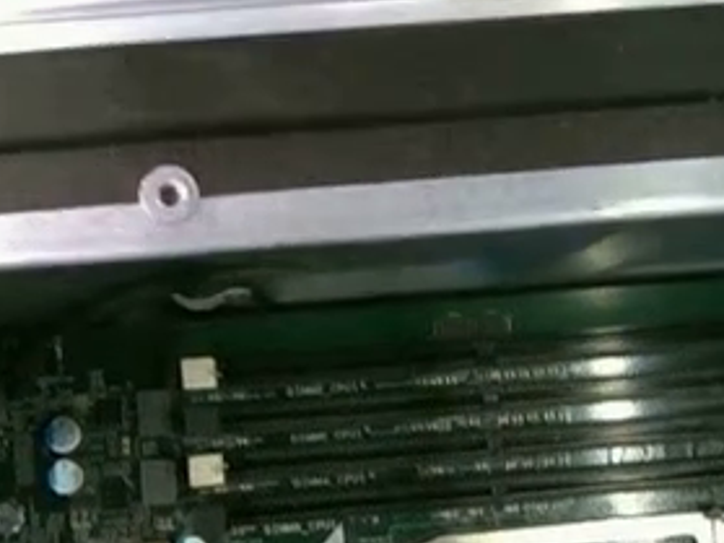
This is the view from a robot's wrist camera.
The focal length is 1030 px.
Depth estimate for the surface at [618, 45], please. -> roughly 9.2 cm
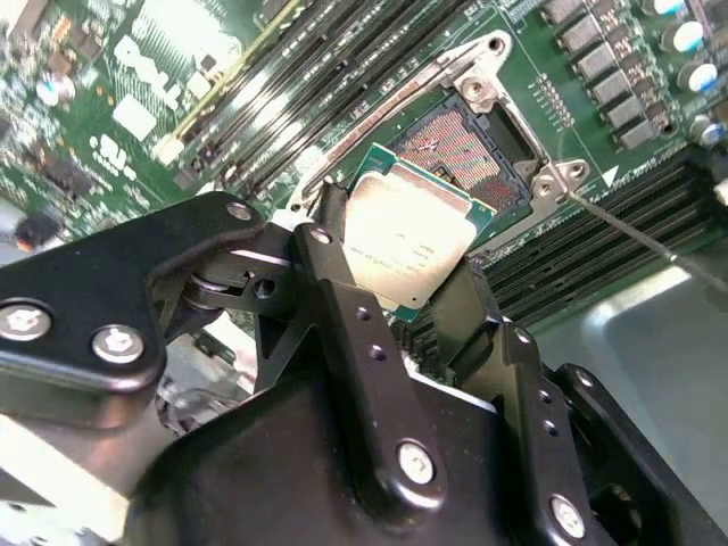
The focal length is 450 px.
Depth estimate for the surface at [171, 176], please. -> roughly 18.1 cm
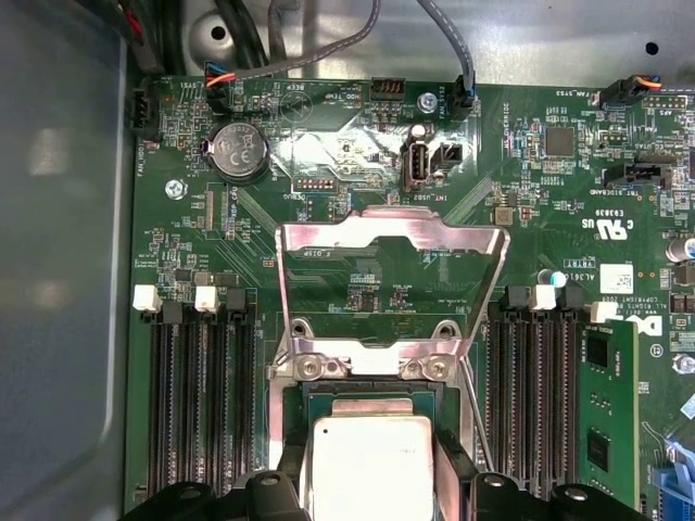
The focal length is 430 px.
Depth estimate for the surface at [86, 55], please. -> roughly 13.5 cm
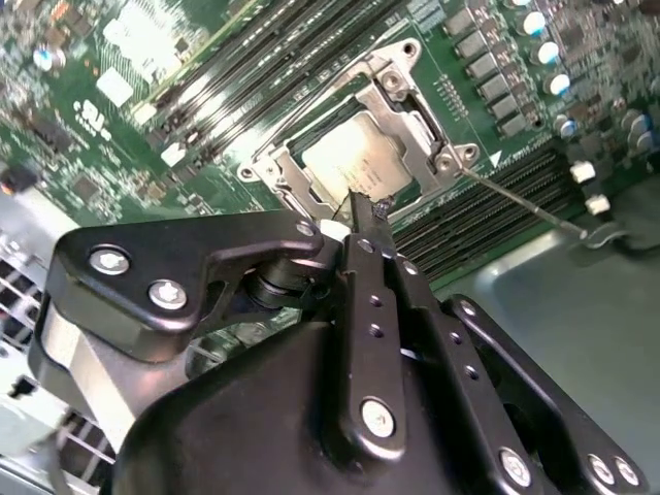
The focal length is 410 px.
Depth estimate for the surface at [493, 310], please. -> roughly 20.6 cm
